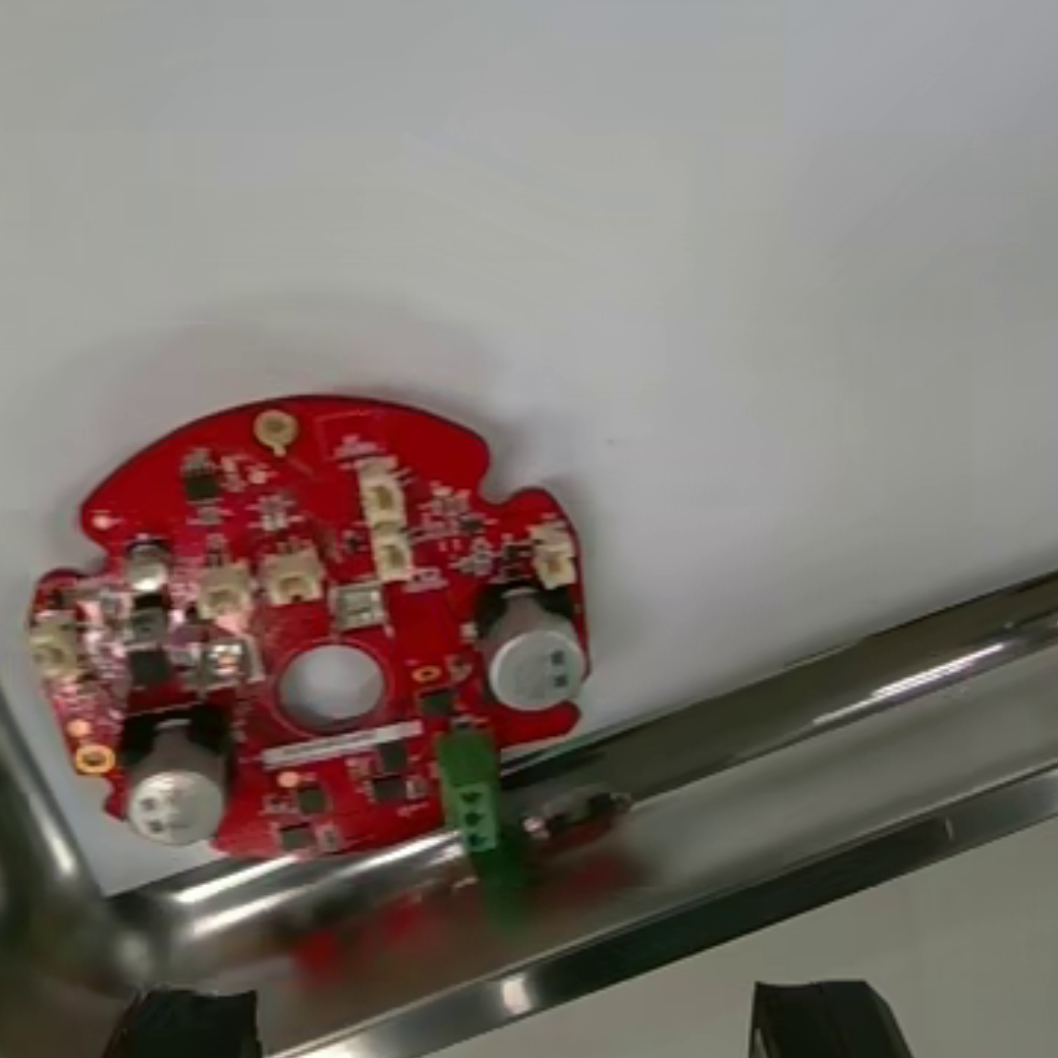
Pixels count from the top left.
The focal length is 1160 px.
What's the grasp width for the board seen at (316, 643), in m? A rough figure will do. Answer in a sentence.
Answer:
The real-world width of the board seen at (316, 643) is close to 0.09 meters.
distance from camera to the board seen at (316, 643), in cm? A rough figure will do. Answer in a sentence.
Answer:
In this image, the depth of the board seen at (316, 643) is roughly 20 centimeters.
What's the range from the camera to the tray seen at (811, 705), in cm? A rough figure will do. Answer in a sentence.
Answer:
The z-distance from the camera to the tray seen at (811, 705) is 22 centimeters.
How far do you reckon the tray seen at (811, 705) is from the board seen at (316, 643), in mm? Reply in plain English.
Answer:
Straight-line distance, the tray seen at (811, 705) to the board seen at (316, 643): 96 millimeters.
